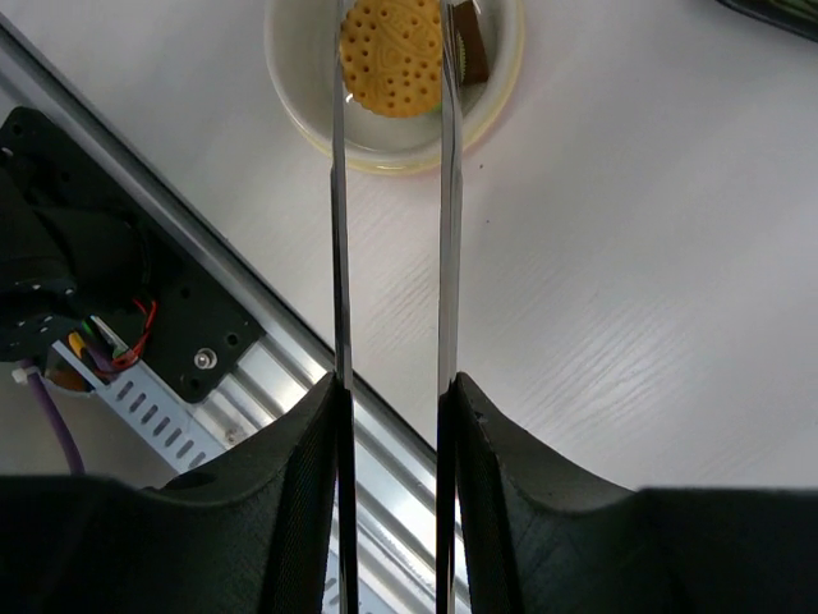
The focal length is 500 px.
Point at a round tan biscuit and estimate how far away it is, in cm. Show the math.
Location: (390, 37)
Endpoints: (341, 58), (441, 58)
Apparent span = 441 − 341 = 100 px
Real span ≈ 3.8 cm
Depth = focal length × real span ÷ apparent span = 500 × 3.8 ÷ 100 = 19.0 cm
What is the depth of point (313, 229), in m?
0.288
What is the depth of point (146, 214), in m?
0.298
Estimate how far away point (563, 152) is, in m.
0.258
